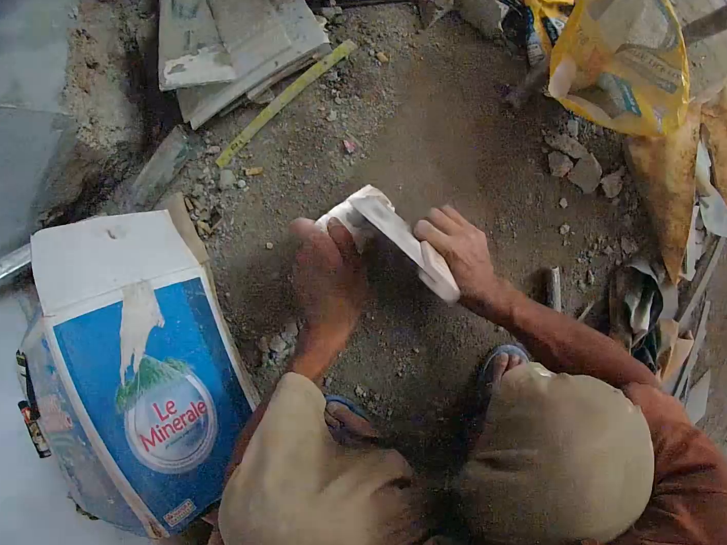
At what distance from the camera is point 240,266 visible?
1.624 feet

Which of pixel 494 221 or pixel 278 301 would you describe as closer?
pixel 494 221

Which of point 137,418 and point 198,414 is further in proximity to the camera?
point 198,414

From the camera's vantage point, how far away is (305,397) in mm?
249

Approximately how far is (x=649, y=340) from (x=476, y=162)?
0.449 m

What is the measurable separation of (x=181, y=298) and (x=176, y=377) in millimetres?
113

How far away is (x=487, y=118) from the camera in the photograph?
0.419m

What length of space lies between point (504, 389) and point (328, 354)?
186mm

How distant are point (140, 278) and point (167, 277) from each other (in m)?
0.044

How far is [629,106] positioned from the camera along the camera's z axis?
27.8cm

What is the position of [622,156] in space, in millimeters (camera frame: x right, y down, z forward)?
(446, -211, 385)

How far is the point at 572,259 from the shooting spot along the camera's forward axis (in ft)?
1.434

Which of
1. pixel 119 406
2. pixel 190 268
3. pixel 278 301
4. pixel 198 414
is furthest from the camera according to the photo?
pixel 278 301

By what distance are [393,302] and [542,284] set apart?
242 mm

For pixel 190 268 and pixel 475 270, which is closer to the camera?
pixel 475 270

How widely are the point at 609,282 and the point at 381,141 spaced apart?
17.67 inches

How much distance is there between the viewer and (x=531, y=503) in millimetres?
144

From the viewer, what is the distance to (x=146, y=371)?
12.14 inches

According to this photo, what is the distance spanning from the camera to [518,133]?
16.37 inches

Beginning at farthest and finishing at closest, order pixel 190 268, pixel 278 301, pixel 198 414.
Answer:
pixel 278 301 > pixel 190 268 > pixel 198 414

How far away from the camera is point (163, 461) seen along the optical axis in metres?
0.276

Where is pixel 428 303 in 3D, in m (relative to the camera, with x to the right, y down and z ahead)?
(0.100, 0.048, 0.480)

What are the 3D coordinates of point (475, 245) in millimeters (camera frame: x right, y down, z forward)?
(131, -33, 354)
